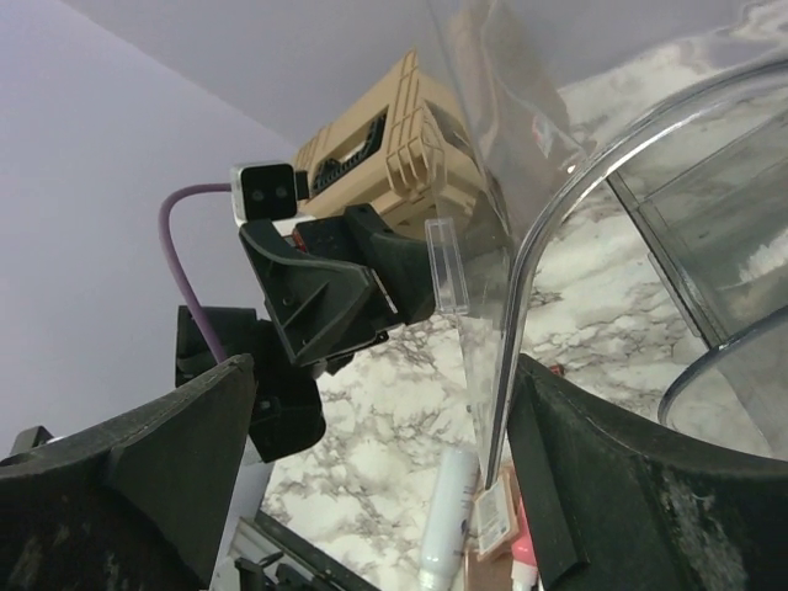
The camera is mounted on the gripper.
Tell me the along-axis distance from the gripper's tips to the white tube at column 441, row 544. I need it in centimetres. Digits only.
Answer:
4.8
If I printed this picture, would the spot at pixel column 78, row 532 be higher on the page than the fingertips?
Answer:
no
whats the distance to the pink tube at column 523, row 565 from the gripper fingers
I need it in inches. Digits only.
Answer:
15.4
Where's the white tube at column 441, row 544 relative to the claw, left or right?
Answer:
right
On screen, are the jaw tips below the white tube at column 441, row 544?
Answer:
no
